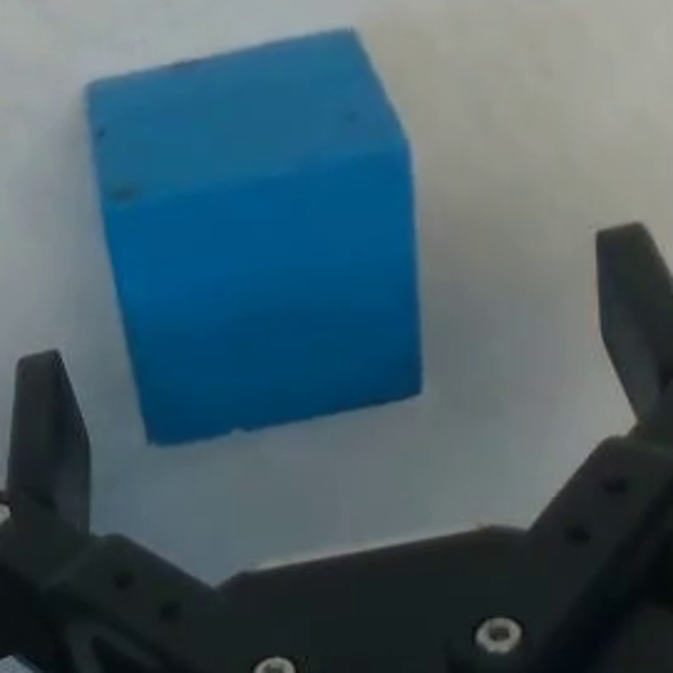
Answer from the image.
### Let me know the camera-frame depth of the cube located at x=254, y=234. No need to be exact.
9 inches

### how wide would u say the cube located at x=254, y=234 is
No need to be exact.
2 inches

